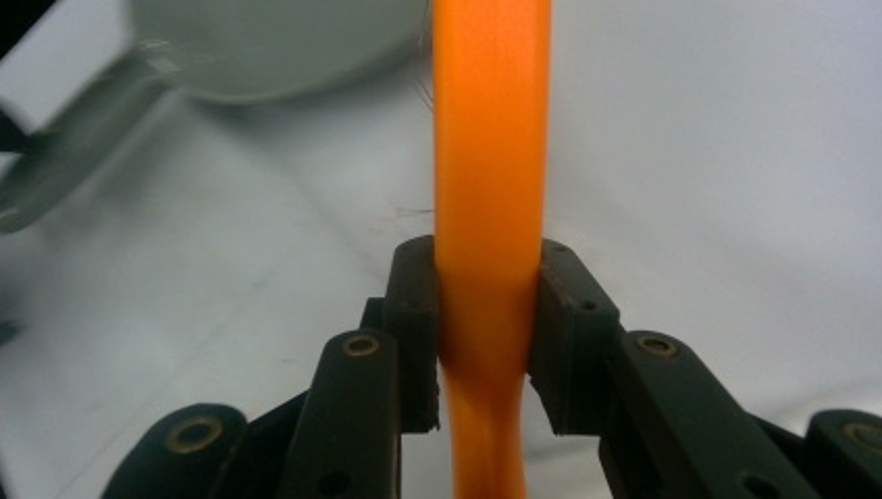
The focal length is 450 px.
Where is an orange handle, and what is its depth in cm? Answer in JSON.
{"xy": [491, 32], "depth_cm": 7.8}
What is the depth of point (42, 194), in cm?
19.0
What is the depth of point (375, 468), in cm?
4.8
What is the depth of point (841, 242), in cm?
13.0
